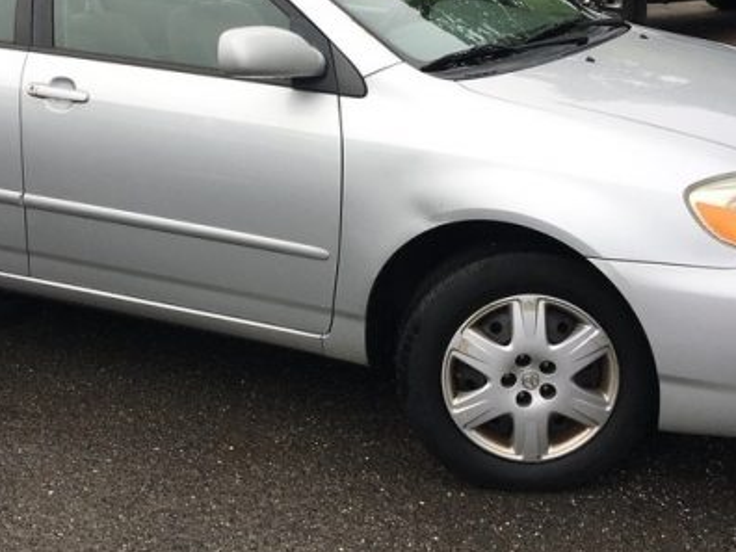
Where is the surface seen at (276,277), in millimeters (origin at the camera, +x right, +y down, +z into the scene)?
(-263, 5, 3767)

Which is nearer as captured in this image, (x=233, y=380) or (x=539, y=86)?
(x=539, y=86)

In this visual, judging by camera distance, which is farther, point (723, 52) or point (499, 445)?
point (723, 52)

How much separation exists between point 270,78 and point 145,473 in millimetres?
1163

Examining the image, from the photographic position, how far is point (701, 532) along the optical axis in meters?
3.43

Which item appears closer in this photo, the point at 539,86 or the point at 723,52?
the point at 539,86

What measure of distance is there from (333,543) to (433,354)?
0.56 metres

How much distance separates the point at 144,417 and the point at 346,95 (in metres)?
1.22

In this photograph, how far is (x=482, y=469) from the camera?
3567mm

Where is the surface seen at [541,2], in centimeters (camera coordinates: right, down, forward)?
(60, -94, 455)

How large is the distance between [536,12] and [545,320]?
1.40 metres

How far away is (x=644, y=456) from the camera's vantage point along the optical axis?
3.82 metres

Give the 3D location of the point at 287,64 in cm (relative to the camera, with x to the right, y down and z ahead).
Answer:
(-22, -58, 356)

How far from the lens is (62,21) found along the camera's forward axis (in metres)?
4.10

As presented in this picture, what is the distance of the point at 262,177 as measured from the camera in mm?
3690

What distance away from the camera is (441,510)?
354cm

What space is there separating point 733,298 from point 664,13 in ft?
35.9

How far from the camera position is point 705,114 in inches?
142

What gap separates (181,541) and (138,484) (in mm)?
353

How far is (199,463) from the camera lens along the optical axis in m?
3.79

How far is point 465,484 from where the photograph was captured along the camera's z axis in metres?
3.66
